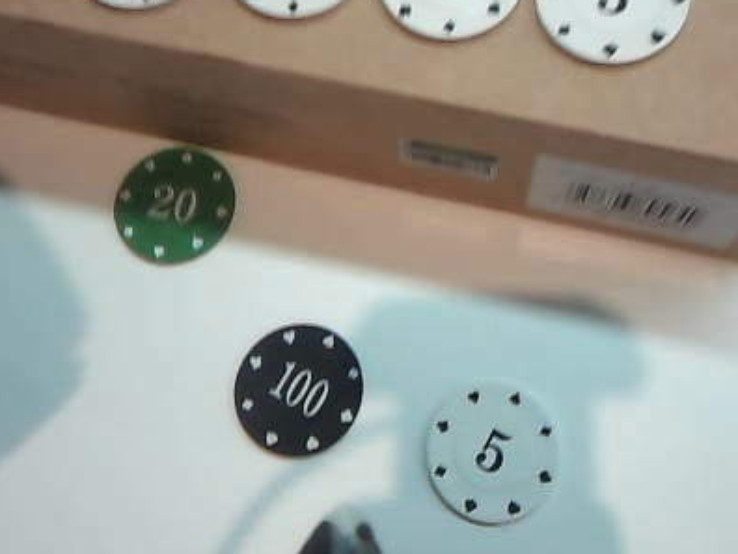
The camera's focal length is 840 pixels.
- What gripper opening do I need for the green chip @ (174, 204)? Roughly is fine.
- Approximately 4 centimeters.
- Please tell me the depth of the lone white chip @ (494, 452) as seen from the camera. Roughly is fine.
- Approximately 25 centimeters.
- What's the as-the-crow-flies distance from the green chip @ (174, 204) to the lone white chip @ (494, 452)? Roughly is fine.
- Approximately 13 centimeters.
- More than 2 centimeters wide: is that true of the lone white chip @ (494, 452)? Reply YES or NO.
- YES.
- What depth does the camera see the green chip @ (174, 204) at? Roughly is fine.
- Approximately 27 centimeters.
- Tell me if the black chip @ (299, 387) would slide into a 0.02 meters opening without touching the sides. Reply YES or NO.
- NO.
